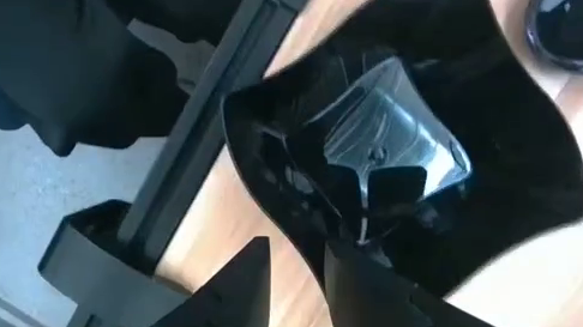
What is the true 3D distance from pixel (425,326) to pixel (545,276)? 12.2 centimeters
Point to a wavy square plate. (418,149)
